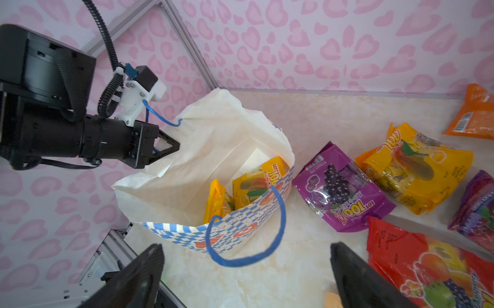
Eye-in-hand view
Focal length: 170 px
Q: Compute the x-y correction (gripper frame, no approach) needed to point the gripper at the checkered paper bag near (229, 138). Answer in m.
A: 0.038 metres to the left / 0.081 metres down.
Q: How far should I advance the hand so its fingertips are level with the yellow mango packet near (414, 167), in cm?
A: Roughly 23.1 centimetres.
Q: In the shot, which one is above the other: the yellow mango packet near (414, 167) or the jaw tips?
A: The yellow mango packet near (414, 167).
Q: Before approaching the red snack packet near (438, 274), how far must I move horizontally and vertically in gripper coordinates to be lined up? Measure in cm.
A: 29.6 centimetres to the right / 18.3 centimetres down.
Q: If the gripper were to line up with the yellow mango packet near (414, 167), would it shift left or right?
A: Right.
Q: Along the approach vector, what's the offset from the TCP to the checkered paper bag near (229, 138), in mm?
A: Roughly 362 millimetres.
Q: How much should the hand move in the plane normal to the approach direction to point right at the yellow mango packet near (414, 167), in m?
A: 0.340 metres to the right / 0.088 metres down.
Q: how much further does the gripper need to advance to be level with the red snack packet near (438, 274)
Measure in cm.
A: Roughly 9.3 centimetres.
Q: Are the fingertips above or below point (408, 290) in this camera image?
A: Above.
